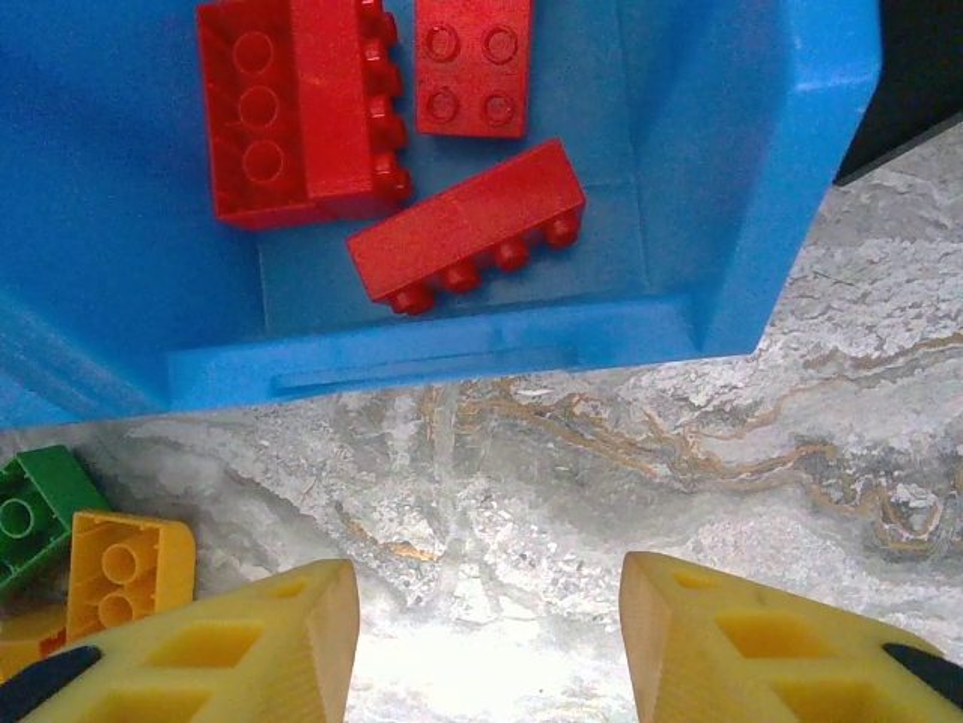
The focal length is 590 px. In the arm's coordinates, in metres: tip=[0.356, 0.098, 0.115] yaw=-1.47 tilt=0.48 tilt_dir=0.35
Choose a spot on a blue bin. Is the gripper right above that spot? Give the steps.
Blue bin: at (707, 116)
Spot straight below the gripper: (526, 476)
Error right in the picture ≈ 0.040 m
Error up in the picture ≈ 0.079 m
Picture right, in the arm's axes = (cos(yaw), sin(yaw)) = (cos(-1.47), sin(-1.47)) = (0.101, -0.995)
Picture up, in the arm's axes = (-sin(yaw), cos(yaw)) = (0.995, 0.101)
Move = error right × picture right + error up × picture up = 0.040 × (0.101, -0.995) + 0.079 × (0.995, 0.101) = (0.083, -0.032) m
Target = tip + move = (0.356, 0.098) + (0.083, -0.032) = (0.439, 0.066) m
Distance to move = √(0.083² + (-0.032)²) = 0.089 m
Lined up (within 0.02 m)? 0.089 ≥ 0.02, so no
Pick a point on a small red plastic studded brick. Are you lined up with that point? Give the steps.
Small red plastic studded brick: at (486, 222)
Spot straight below the gripper: (526, 476)
Error right in the picture ≈ -0.007 m
Error up in the picture ≈ 0.074 m
Picture right, in the arm's axes = (cos(yaw), sin(yaw)) = (cos(-1.47), sin(-1.47)) = (0.101, -0.995)
Picture up, in the arm's axes = (-sin(yaw), cos(yaw)) = (0.995, 0.101)
Move = error right × picture right + error up × picture up = -0.007 × (0.101, -0.995) + 0.074 × (0.995, 0.101) = (0.073, 0.014) m
Target = tip + move = (0.356, 0.098) + (0.073, 0.014) = (0.429, 0.112) m
Distance to move = √(0.073² + 0.014²) = 0.074 m
Lined up (within 0.02 m)? 0.074 ≥ 0.02, so no
